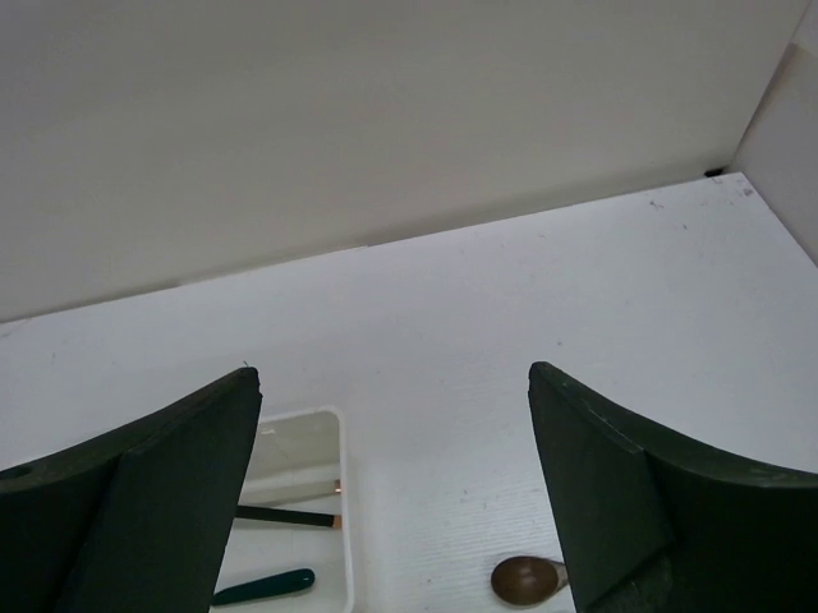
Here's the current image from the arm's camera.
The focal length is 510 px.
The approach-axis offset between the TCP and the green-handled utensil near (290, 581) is 0.6cm.
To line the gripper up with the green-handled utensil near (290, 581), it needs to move 8.7cm to the left.
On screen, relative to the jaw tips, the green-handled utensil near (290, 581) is lower.
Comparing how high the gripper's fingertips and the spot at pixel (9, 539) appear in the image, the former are higher.
